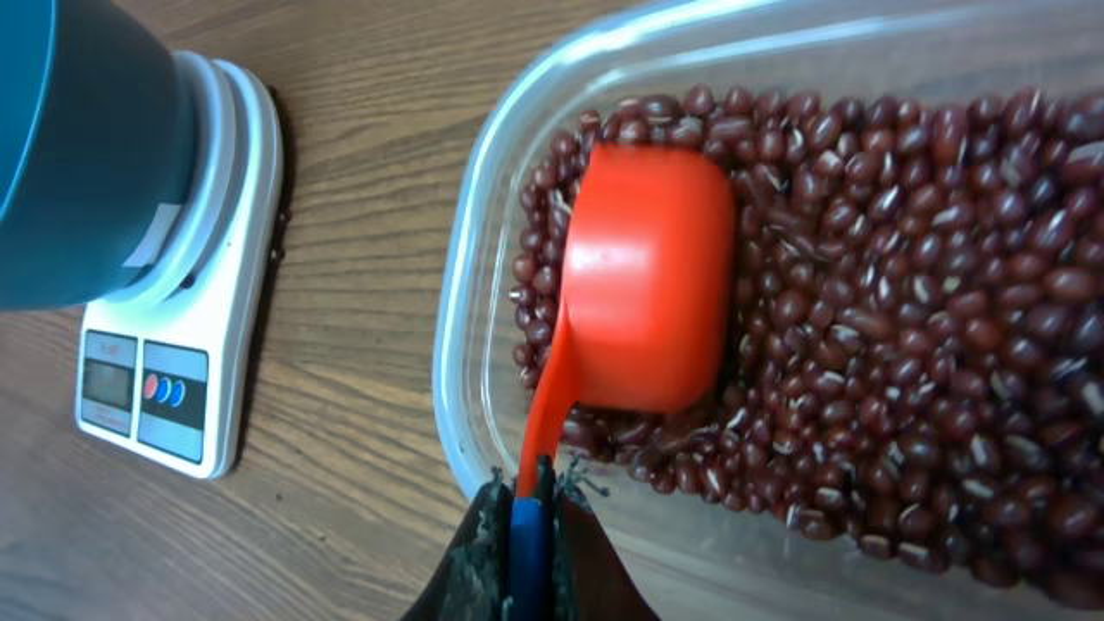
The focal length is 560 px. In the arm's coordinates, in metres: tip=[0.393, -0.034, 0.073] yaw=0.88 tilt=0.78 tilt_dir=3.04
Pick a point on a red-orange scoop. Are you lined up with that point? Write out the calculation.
Red-orange scoop: at (633, 356)
Where the gripper would land if lowered straight down: (642, 485)
Error right in the picture ≈ 0.010 m
Error up in the picture ≈ 0.029 m
Picture right, in the arm's axes = (cos(yaw), sin(yaw)) = (cos(0.88), sin(0.88)) = (0.637, 0.771)
Picture up, in the arm's axes = (-sin(yaw), cos(yaw)) = (-0.771, 0.637)
Move = error right * picture right + error up * picture up = 0.010 * (0.637, 0.771) + 0.029 * (-0.771, 0.637) = (-0.016, 0.026) m
Target = tip + move = (0.393, -0.034) + (-0.016, 0.026) = (0.377, -0.008) m
Length of the move = sqrt((-0.016)^2 + 0.026^2) = 0.031 m
Lined up (within 0.02 m)? 0.031 >= 0.02, so no
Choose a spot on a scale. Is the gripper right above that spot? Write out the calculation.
Scale: at (166, 330)
Where the gripper would land if lowered straight down: (642, 485)
Error right in the picture ≈ -0.265 m
Error up in the picture ≈ 0.059 m
Picture right, in the arm's axes = (cos(yaw), sin(yaw)) = (cos(0.88), sin(0.88)) = (0.637, 0.771)
Picture up, in the arm's axes = (-sin(yaw), cos(yaw)) = (-0.771, 0.637)
Move = error right * picture right + error up * picture up = -0.265 * (0.637, 0.771) + 0.059 * (-0.771, 0.637) = (-0.214, -0.167) m
Target = tip + move = (0.393, -0.034) + (-0.214, -0.167) = (0.179, -0.201) m
Length of the move = sqrt((-0.214)^2 + (-0.167)^2) = 0.271 m
Lined up (within 0.02 m)? 0.271 >= 0.02, so no
